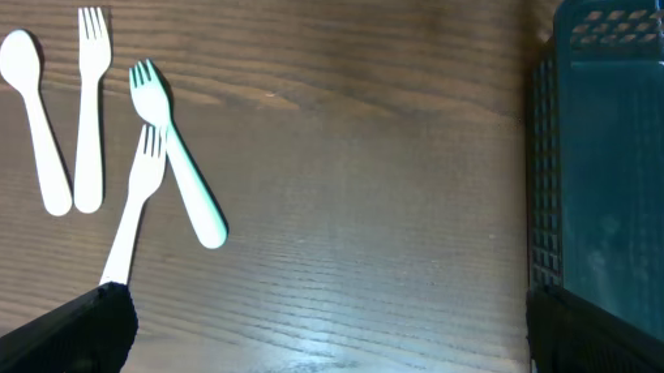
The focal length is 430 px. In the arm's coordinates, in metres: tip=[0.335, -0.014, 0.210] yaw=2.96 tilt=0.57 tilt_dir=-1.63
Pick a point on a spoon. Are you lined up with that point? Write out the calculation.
Spoon: at (18, 64)
Spot straight below the gripper: (346, 235)
Gap right in the image ≈ -0.272 m
Gap up in the image ≈ 0.136 m
Image right, in the arm's axes = (cos(yaw), sin(yaw)) = (cos(2.96), sin(2.96)) = (-0.984, 0.181)
Image up, in the arm's axes = (-sin(yaw), cos(yaw)) = (-0.181, -0.984)
Move = gap right × image right + gap up × image up = -0.272 × (-0.984, 0.181) + 0.136 × (-0.181, -0.984) = (0.243, -0.183) m
New position = tip + move = (0.335, -0.014) + (0.243, -0.183) = (0.578, -0.197) m
Distance to move = √(0.243² + (-0.183)²) = 0.304 m
Lined up (within 0.02 m)? 0.304 ≥ 0.02, so no
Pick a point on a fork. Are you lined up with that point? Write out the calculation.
Fork: at (94, 41)
Spot straight below the gripper: (346, 235)
Gap right in the image ≈ -0.206 m
Gap up in the image ≈ 0.155 m
Image right, in the arm's axes = (cos(yaw), sin(yaw)) = (cos(2.96), sin(2.96)) = (-0.984, 0.181)
Image up, in the arm's axes = (-sin(yaw), cos(yaw)) = (-0.181, -0.984)
Move = gap right × image right + gap up × image up = -0.206 × (-0.984, 0.181) + 0.155 × (-0.181, -0.984) = (0.175, -0.190) m
New position = tip + move = (0.335, -0.014) + (0.175, -0.190) = (0.510, -0.204) m
Distance to move = √(0.175² + (-0.190)²) = 0.258 m
Lined up (within 0.02 m)? 0.258 ≥ 0.02, so no
